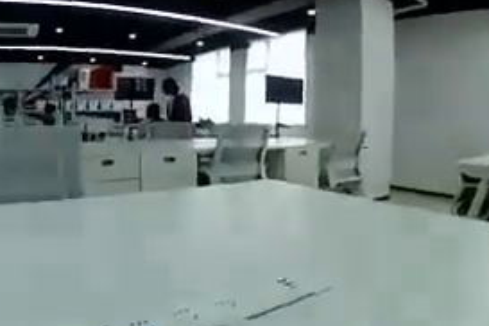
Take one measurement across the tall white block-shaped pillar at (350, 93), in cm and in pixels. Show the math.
Physical span ≈ 106.5 cm
Edges: (308, 93), (393, 93)
Span in the image = 393 - 308 = 85 px
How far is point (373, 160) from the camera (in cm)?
434.6
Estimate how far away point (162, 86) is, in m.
5.708
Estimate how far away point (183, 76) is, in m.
6.168
